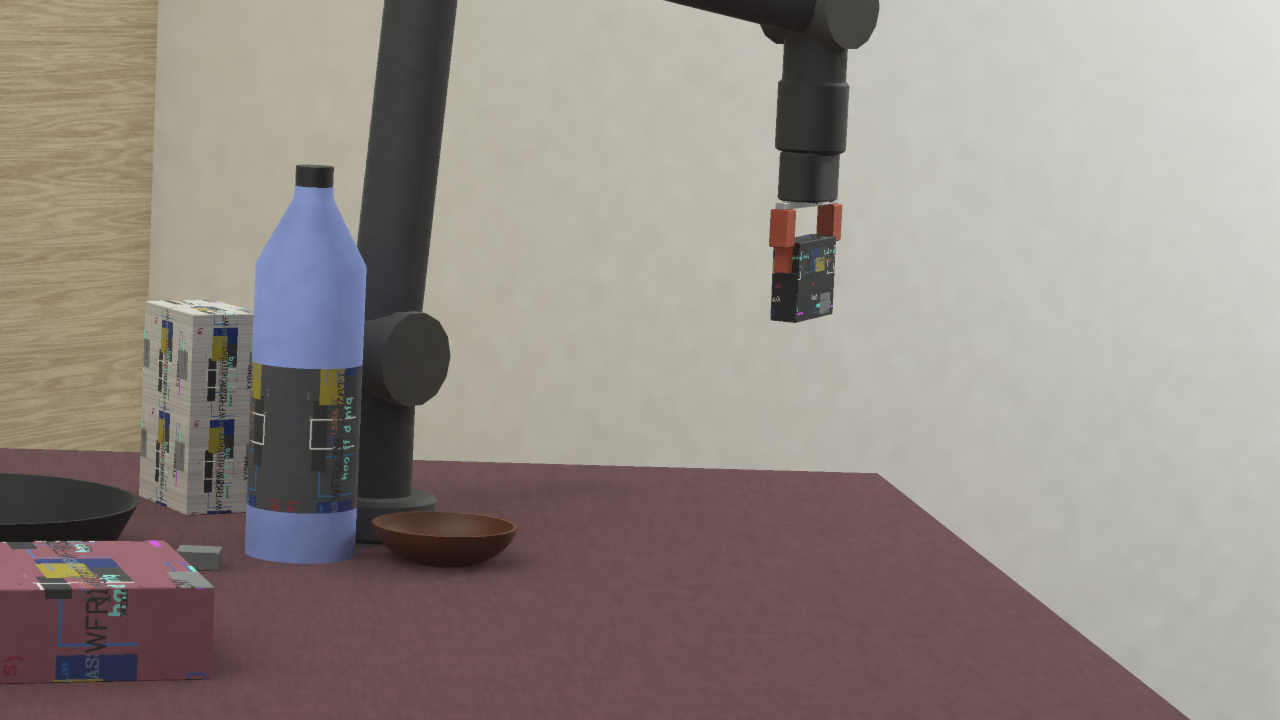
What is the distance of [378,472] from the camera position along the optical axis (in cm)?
285.3

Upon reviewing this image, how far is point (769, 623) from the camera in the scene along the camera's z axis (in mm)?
2599

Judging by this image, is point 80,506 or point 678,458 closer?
point 80,506

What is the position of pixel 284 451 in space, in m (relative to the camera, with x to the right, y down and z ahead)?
(-0.280, 0.072, 2.733)

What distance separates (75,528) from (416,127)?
0.45 m

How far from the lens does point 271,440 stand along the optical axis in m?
2.74

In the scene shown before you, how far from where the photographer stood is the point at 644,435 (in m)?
5.66

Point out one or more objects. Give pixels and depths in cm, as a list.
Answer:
- block [202,556]: 269.1 cm
- bowl [444,537]: 272.1 cm

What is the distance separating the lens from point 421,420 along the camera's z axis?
593.2 cm

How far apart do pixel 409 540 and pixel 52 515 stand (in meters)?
0.30

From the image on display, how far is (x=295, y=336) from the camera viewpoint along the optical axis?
2721mm

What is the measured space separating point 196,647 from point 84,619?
0.08 meters

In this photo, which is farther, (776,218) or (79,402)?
(79,402)

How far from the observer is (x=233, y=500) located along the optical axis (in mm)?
2953

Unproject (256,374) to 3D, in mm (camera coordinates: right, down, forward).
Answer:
(-303, 11, 2746)

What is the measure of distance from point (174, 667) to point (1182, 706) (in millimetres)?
3029

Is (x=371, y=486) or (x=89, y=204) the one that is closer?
(x=371, y=486)

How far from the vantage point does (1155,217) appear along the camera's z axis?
5.08 meters
